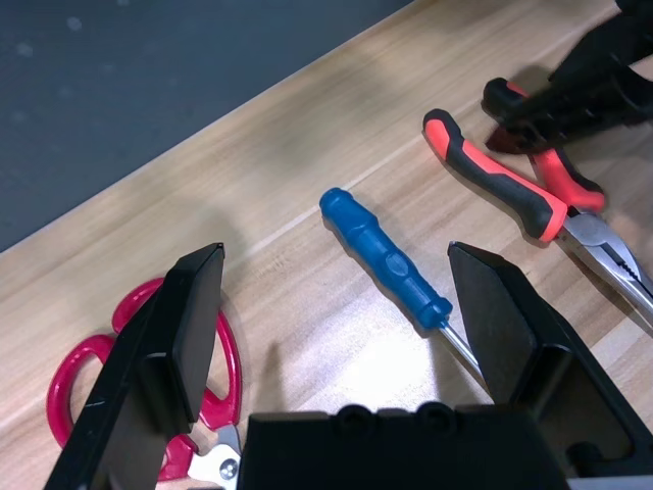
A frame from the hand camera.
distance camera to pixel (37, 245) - 237 mm.
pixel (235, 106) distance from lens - 259 mm.
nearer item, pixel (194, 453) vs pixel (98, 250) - Pixel (194, 453).
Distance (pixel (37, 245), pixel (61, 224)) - 18 mm.
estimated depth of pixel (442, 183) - 221 mm.
